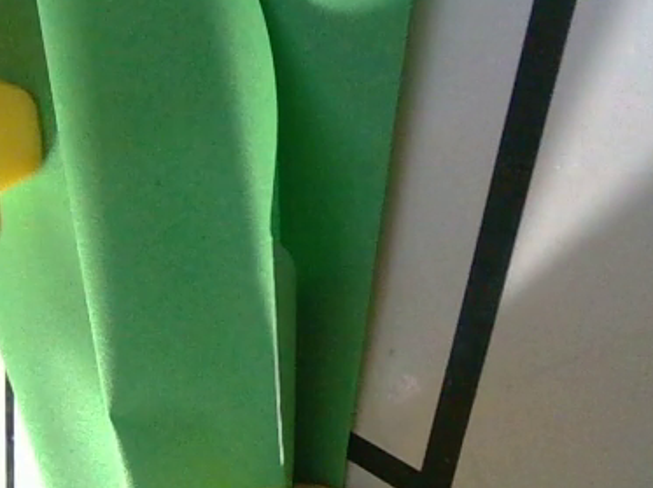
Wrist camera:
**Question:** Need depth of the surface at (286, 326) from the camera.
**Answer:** It's 86 mm away.

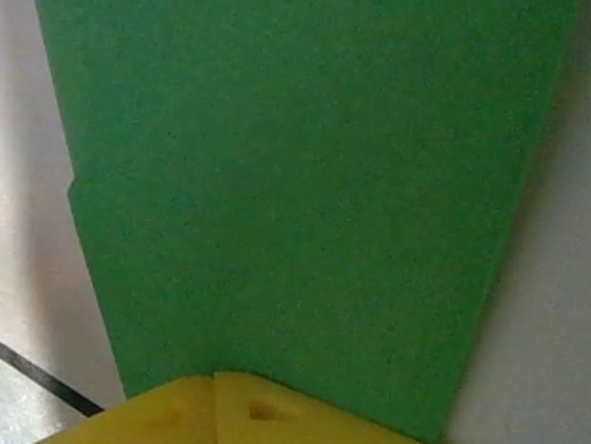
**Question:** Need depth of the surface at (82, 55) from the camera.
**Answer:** It's 89 mm away.

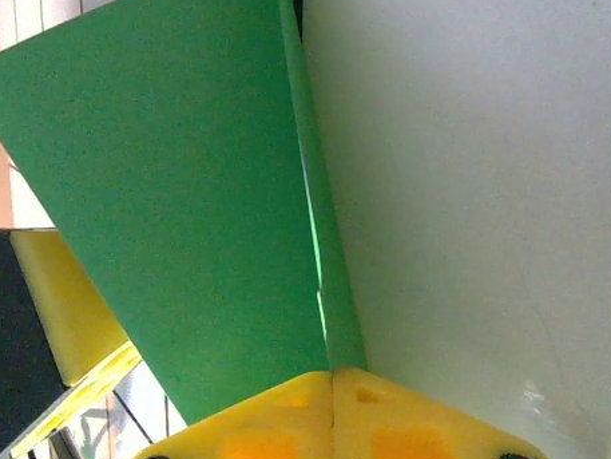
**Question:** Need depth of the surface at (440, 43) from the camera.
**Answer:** It's 99 mm away.

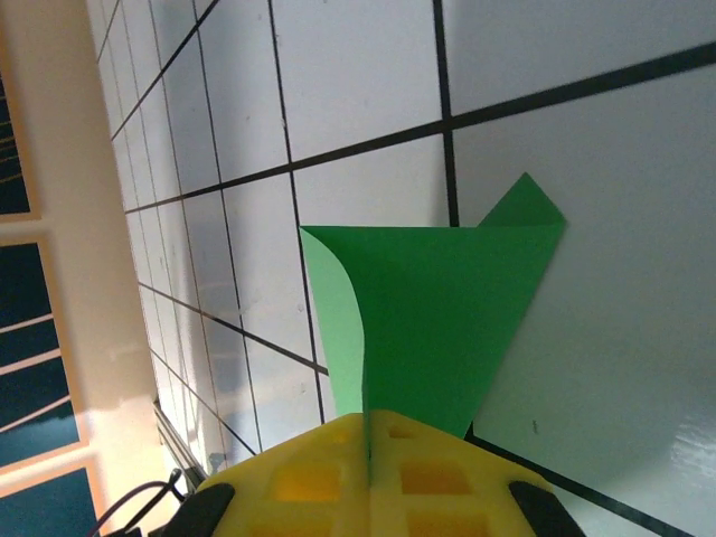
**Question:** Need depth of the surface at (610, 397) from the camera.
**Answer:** It's 104 mm away.

